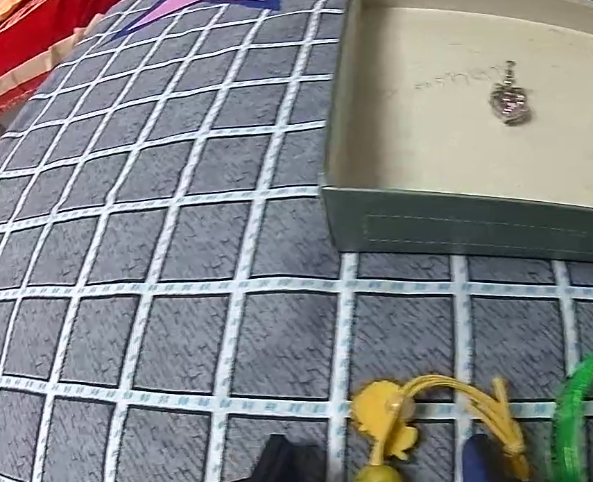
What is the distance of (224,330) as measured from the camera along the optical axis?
147 millimetres

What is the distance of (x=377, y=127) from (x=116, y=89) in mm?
188

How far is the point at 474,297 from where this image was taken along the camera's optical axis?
5.39 inches

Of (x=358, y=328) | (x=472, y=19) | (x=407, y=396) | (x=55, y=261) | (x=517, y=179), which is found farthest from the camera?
(x=472, y=19)

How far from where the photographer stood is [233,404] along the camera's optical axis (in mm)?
131

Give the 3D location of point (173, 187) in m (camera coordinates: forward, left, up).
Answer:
(0.194, 0.058, 0.026)

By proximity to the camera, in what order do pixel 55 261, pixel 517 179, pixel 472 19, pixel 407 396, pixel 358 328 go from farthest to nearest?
pixel 472 19 → pixel 55 261 → pixel 517 179 → pixel 358 328 → pixel 407 396

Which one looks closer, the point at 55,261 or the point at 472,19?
the point at 55,261

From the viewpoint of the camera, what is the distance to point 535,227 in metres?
0.125

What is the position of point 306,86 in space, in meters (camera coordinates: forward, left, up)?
(0.221, -0.002, 0.084)

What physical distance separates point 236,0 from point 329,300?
290mm

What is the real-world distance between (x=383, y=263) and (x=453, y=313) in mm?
31

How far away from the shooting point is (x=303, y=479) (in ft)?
0.373

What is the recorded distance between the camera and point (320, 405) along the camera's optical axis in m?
0.126

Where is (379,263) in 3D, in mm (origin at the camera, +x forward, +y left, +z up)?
(151, -30, -8)

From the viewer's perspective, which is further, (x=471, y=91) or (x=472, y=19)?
(x=472, y=19)

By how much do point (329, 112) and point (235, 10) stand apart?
0.704 ft

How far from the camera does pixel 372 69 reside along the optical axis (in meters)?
0.214

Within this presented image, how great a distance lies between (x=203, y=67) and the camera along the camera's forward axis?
25.4 cm

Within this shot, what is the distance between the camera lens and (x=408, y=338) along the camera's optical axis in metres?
0.132

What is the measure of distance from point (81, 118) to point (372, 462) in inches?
10.55

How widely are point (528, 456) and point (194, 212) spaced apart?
15.8 centimetres
